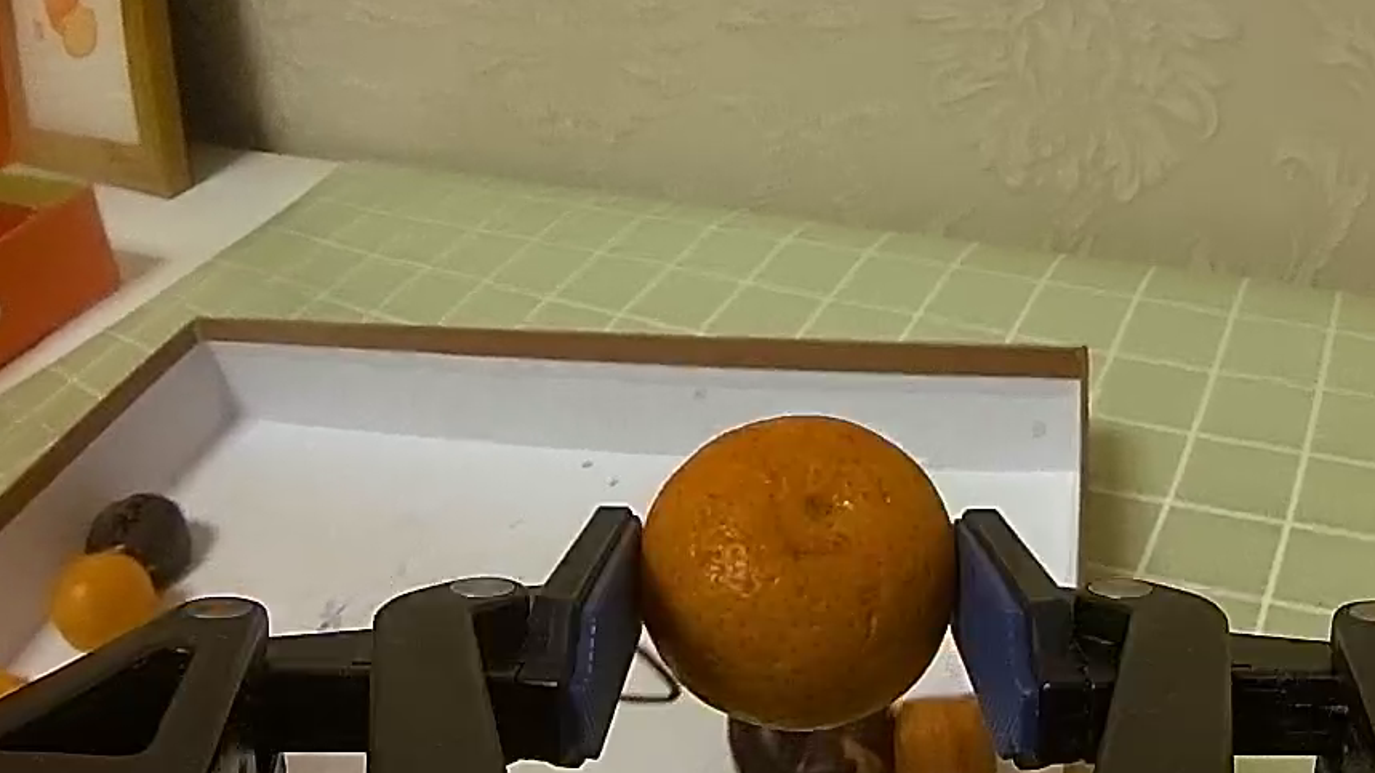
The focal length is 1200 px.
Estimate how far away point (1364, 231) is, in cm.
44.0
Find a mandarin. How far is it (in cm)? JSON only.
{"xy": [797, 568], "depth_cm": 12.2}
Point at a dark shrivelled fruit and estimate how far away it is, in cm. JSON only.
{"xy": [813, 768], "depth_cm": 24.6}
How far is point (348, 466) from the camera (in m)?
0.398
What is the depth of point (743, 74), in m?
0.548
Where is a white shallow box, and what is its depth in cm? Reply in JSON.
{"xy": [642, 408], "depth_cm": 38.1}
